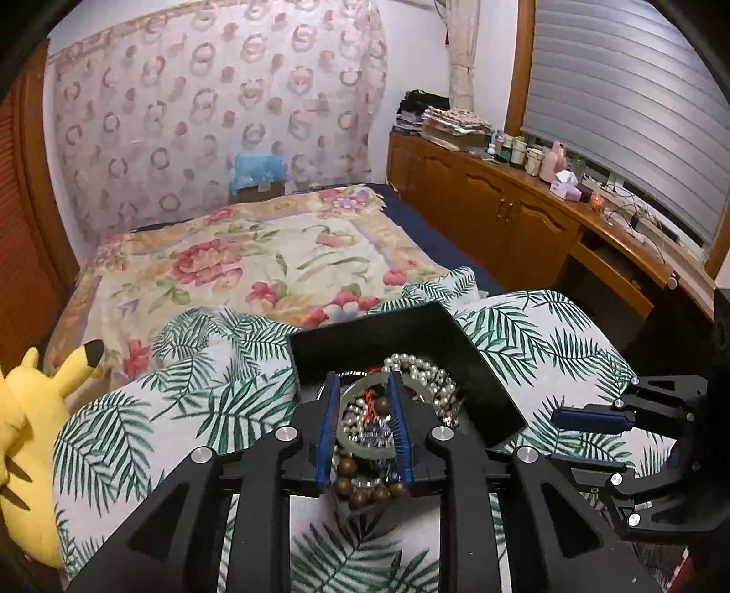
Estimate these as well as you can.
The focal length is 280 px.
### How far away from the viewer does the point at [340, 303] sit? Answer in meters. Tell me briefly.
Looking through the camera, the point at [340, 303] is about 0.679 meters away.

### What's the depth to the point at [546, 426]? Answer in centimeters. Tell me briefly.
The point at [546, 426] lies at roughly 20.4 centimeters from the camera.

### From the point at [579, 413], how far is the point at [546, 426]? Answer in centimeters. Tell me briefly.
The Euclidean distance from the point at [579, 413] to the point at [546, 426] measures 9.3 centimeters.

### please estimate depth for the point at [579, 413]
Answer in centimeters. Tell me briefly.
The point at [579, 413] appears at a camera distance of 12.9 centimeters.

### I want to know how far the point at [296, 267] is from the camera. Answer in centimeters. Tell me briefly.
In camera coordinates, the point at [296, 267] has a depth of 82.3 centimeters.

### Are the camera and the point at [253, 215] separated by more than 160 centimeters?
nope

